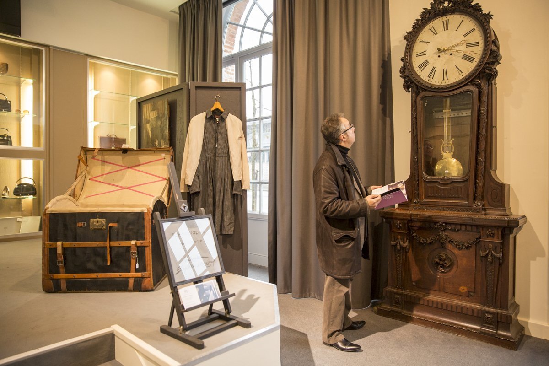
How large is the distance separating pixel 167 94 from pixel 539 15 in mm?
3093

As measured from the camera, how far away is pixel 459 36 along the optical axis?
97.1 inches

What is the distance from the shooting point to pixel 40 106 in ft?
13.3

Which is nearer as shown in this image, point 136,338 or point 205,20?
point 136,338

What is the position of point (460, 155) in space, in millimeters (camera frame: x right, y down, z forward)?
(1275, -187, 2502)

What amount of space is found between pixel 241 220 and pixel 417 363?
65.6 inches

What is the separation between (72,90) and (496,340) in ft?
15.4

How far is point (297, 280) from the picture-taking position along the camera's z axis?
3.25 m

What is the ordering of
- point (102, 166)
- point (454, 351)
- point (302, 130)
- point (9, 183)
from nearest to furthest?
1. point (454, 351)
2. point (102, 166)
3. point (302, 130)
4. point (9, 183)

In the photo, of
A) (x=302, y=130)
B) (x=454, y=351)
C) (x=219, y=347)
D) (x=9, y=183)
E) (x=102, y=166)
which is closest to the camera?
(x=219, y=347)

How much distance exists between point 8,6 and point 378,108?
3774 millimetres

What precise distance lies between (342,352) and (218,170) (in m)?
1.67

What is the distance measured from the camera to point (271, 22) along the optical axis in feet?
14.3

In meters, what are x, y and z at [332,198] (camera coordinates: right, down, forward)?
(0.34, 0.09, 2.11)

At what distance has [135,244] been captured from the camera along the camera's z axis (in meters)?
2.03

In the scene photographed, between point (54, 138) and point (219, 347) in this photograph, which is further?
point (54, 138)

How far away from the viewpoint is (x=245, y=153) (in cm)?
312

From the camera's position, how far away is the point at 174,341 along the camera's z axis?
135 cm

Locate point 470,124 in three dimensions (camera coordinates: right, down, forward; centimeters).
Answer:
(130, -39, 242)

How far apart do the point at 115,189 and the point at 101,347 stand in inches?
49.6

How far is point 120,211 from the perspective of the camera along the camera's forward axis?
6.75 ft

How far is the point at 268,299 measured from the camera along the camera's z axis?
5.95 feet

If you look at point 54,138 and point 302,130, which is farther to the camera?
point 54,138
